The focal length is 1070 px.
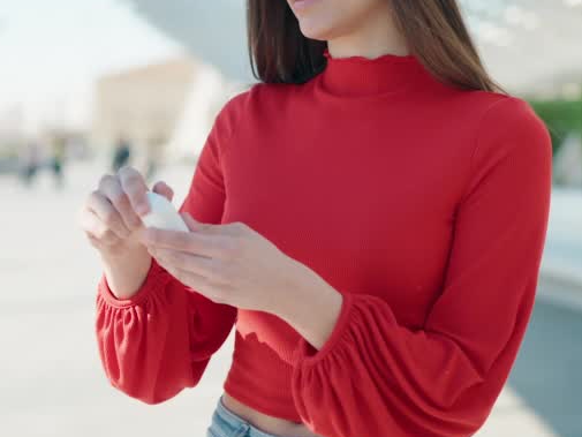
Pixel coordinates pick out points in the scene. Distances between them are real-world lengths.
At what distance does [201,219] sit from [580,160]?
498 inches

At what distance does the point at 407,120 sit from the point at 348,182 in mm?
111

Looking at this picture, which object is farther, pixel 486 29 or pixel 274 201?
pixel 486 29

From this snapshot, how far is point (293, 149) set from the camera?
1428 mm

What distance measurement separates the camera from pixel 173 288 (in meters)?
1.46

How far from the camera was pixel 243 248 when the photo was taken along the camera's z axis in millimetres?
1078

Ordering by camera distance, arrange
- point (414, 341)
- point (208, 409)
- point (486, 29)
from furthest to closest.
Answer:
point (486, 29), point (208, 409), point (414, 341)

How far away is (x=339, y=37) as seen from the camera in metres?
1.47

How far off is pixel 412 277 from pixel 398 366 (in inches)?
6.9

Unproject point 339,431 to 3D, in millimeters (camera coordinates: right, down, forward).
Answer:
(55, 238, 1210)

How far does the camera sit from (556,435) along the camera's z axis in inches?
185

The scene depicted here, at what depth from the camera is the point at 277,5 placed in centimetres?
163

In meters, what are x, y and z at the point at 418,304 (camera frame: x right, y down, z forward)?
(0.16, 0.11, 1.33)

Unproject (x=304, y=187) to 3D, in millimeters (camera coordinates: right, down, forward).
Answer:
(18, -40, 1388)

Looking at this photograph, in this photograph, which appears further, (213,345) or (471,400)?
(213,345)

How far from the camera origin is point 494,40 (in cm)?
3853

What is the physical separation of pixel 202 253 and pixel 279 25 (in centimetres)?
65

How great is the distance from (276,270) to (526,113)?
0.42m

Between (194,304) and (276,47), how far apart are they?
42 centimetres

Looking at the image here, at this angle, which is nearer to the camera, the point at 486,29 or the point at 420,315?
the point at 420,315

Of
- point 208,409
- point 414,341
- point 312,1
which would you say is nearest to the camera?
point 414,341

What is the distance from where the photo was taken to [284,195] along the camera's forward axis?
140 centimetres

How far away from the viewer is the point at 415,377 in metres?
1.18
